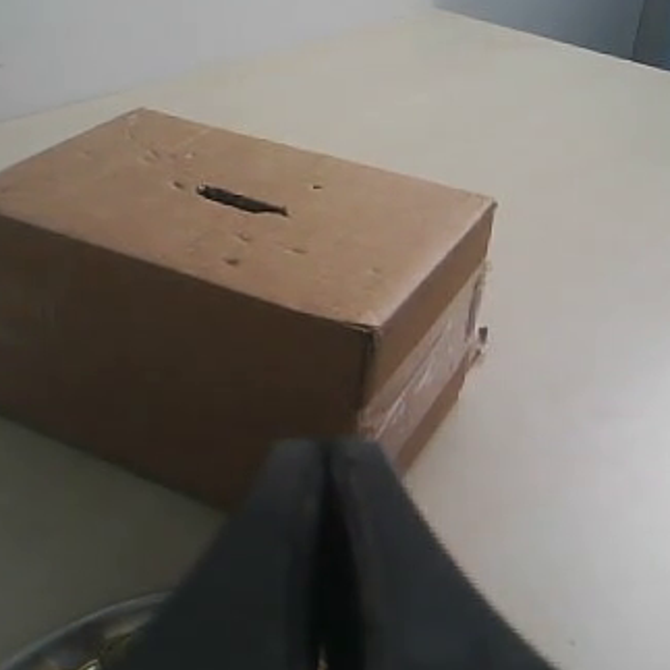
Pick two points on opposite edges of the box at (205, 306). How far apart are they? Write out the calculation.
Actual size ≈ 16.2 cm
Opposite edges: (161, 479), (248, 138)
Size in the image = sqrt((248 - 161)^2 + (479 - 138)^2) = 352 px
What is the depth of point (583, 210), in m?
0.68
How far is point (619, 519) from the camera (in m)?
0.42
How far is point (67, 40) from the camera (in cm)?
77.3
